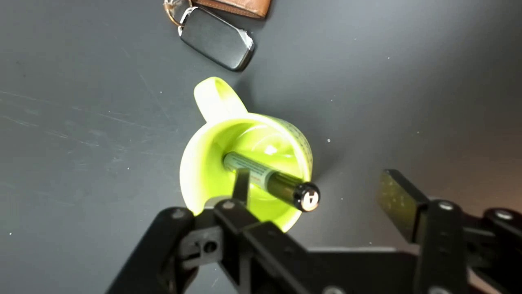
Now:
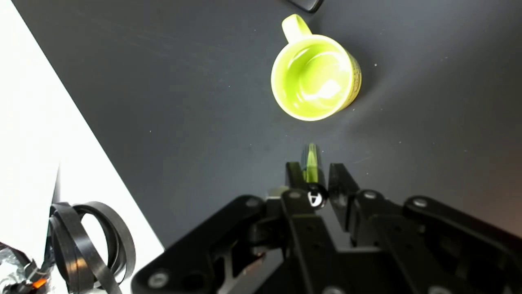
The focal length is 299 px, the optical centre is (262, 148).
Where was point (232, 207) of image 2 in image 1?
on the gripper
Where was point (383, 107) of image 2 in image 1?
[344, 196]
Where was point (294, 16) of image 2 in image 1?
[212, 80]
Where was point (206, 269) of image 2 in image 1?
on the gripper
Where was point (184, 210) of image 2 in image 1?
out of view
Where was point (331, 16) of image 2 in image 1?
[265, 75]
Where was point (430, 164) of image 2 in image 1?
hidden
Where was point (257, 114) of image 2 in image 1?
[171, 207]
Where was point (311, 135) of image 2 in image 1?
hidden
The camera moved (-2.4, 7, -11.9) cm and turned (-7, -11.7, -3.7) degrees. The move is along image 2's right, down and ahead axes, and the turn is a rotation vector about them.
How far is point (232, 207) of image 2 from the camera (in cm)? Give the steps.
In image 1: it moves with the camera, so can't triangulate
Depth ~ 11.7 cm
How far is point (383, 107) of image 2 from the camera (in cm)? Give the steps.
In image 1: (344, 196)
Lens distortion: small
Without the rotation = (344, 196) rotated by (7, 11.7, 3.7) degrees = (410, 169)
Parallax in y = 169 - 107 = 62 px
Pixels from centre = 169 - 148 = 21 px
Depth = (focal length * move down - pixels from centre * move ahead) / parallax = (299 * 7 - 21 * (-11.9)) / 62 = (2093 - (-249.9)) / 62 = 2342.9 / 62 = 37.8 cm
